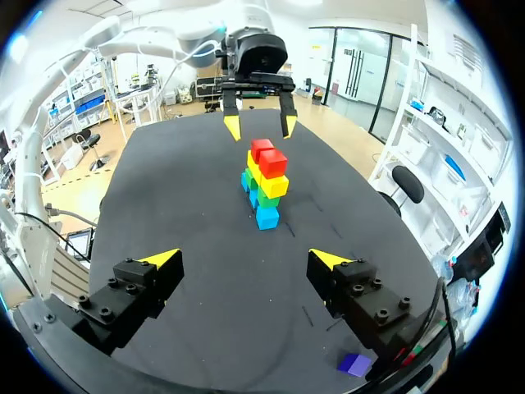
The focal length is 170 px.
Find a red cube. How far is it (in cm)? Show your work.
Position in the image: (272, 160)
Edge pixels: (271, 150), (275, 177)
Size in pixels = √((275 − 271)² + (177 − 150)²) = 27 px
Actual size ≈ 3.9 cm
Distance = focal length × actual size / size in pixels = 170 × 3.9 / 27 = 24.6 cm
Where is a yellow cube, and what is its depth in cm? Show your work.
Position in the image: (274, 188)
Edge pixels: (259, 185), (287, 187)
Size in pixels = √((287 − 259)² + (187 − 185)²) = 28 px
Actual size ≈ 4.2 cm
Distance = focal length × actual size / size in pixels = 170 × 4.2 / 28 = 25.5 cm
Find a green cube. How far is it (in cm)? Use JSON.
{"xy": [265, 203], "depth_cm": 27.6}
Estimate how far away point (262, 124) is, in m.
0.62
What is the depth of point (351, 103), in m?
3.36
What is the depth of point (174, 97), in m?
3.03
